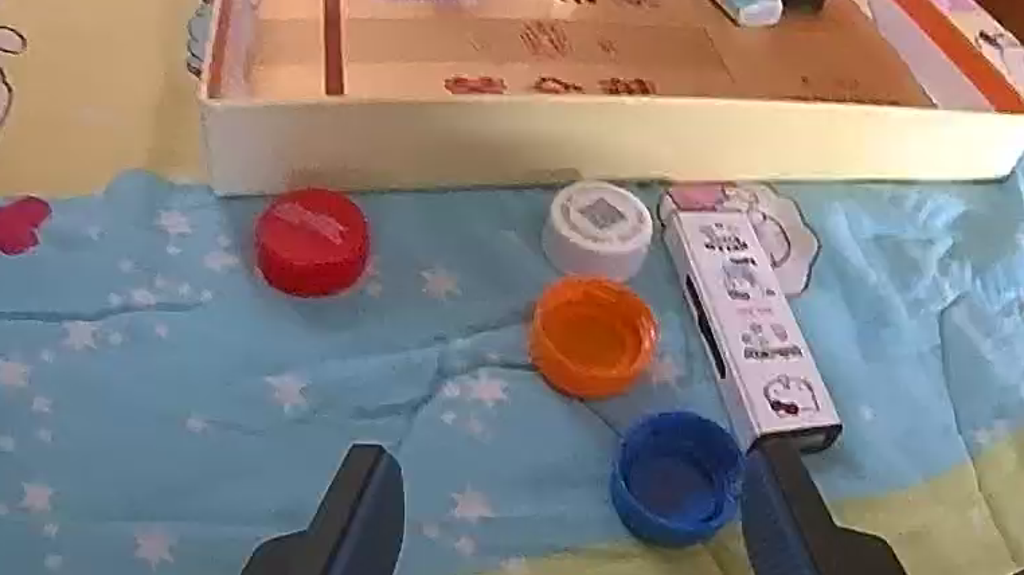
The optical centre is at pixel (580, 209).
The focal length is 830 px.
**Estimate the camera-relative 3D coordinates of the red disc. Units: m. Axes: x right, y down, z forward.**
-0.067, -0.004, 0.202

